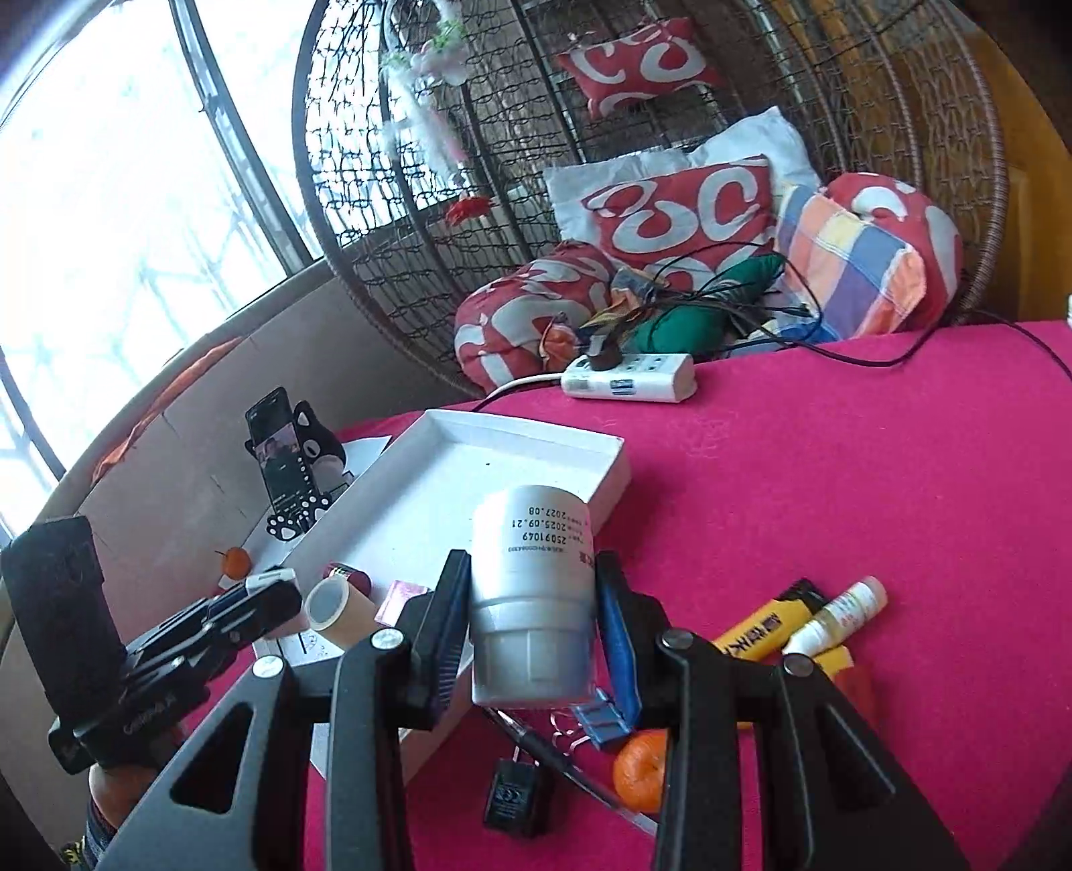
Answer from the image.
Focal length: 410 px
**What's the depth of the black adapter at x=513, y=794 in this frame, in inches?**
6.0 in

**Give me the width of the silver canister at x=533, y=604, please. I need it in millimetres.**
32 mm

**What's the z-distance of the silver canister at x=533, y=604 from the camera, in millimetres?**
96 mm

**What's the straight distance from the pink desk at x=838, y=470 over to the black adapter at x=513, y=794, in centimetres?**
27.9 cm

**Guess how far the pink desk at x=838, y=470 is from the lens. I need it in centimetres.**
22.5 cm

